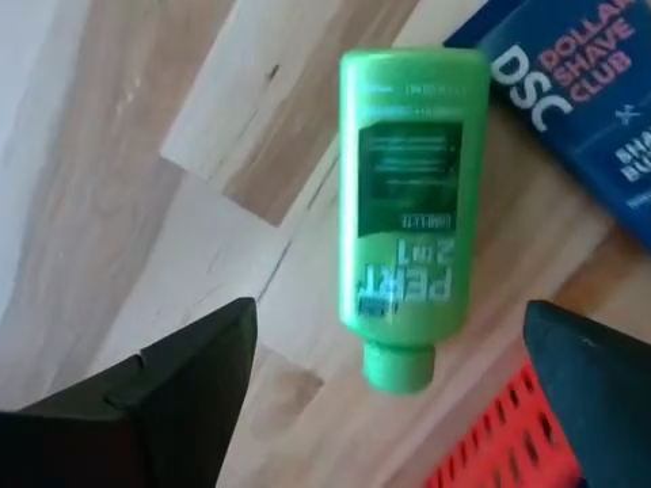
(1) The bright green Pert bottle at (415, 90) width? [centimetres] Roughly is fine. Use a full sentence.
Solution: Side to side, the width of the bright green Pert bottle at (415, 90) is about 4 cm.
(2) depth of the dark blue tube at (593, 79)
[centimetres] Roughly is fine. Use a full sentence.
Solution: In this image, the depth of the dark blue tube at (593, 79) is roughly 11 cm.
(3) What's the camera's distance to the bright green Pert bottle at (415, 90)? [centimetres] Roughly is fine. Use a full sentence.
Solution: The camera sees the bright green Pert bottle at (415, 90) at a depth of 10 cm.
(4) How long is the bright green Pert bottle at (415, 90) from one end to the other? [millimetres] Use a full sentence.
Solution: Lengthwise, the bright green Pert bottle at (415, 90) comes in at around 93 mm.
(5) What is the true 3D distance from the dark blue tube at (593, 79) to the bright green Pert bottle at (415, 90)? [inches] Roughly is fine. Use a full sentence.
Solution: The straight-line distance between the dark blue tube at (593, 79) and the bright green Pert bottle at (415, 90) is 2 in.
